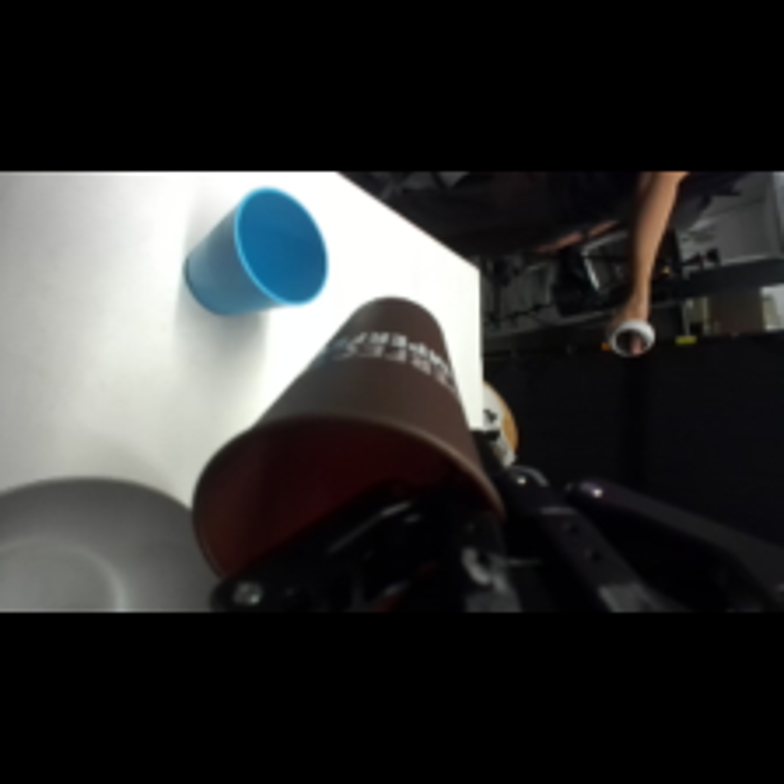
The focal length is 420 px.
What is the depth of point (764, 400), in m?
0.742
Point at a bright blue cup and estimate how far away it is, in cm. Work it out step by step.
Location: (271, 250)
Opposite edges: (218, 310), (310, 218)
Apparent size = √((310 − 218)² + (310 − 218)²) = 130 px
Actual size ≈ 9.6 cm
Depth = focal length × actual size ÷ apparent size = 420 × 9.6 ÷ 130 = 31.0 cm
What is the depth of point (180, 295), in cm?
31.4
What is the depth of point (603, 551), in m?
0.085
